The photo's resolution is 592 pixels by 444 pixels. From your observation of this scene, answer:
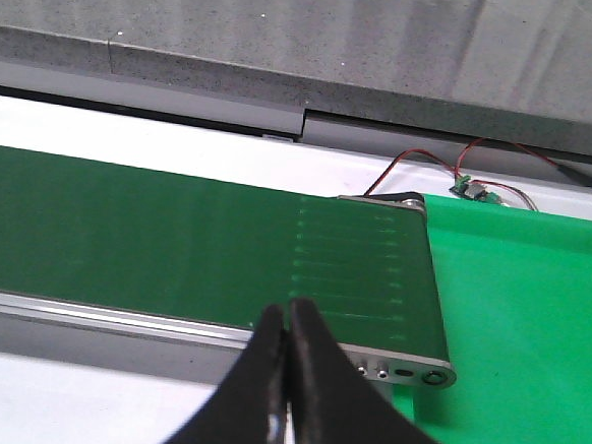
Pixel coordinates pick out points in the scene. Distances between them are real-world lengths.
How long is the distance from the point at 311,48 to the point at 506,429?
0.451 metres

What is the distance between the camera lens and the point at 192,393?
365 mm

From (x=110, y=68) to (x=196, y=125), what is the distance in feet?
0.384

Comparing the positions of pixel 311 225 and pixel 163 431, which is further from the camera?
pixel 311 225

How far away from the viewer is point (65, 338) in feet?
1.133

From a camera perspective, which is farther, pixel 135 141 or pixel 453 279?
pixel 135 141

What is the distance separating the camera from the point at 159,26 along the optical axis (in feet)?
1.945

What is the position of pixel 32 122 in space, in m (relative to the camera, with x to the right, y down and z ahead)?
(-0.305, -0.115, 0.573)

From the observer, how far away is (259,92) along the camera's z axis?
0.563 m

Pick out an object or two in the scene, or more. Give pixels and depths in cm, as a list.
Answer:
- belt [164, 238]: 37.4 cm
- small circuit board [476, 188]: 57.5 cm
- bright green tray [531, 317]: 45.4 cm

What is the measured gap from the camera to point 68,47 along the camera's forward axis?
54.6 centimetres

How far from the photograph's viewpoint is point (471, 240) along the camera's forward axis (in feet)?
1.705

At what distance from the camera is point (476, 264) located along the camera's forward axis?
0.497 meters

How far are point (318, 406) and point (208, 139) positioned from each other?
547mm

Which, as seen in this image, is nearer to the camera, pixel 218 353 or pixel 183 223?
pixel 218 353

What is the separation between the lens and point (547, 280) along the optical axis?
1.617 ft

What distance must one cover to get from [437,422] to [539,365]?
11.0 centimetres

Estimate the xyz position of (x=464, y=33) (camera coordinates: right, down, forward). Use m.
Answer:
(0.241, -0.271, 0.720)
